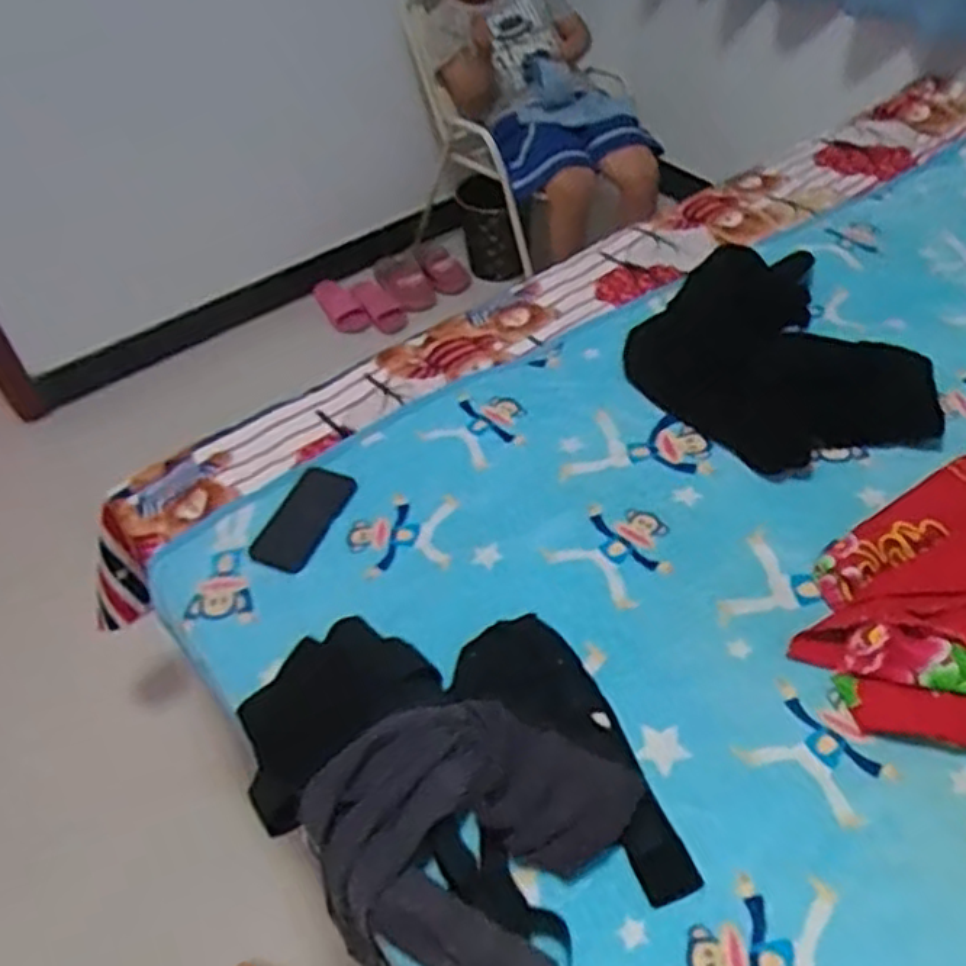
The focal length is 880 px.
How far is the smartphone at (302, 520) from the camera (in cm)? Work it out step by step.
Edges: (337, 472), (269, 567)
Real size parallel to the image plane ≈ 15.8 cm
Size in the image = √((337 - 269)² + (567 - 472)²) = 117 px
Distance from the camera = focal length × real size / size in the image = 880 × 15.8 / 117 = 118.8 cm
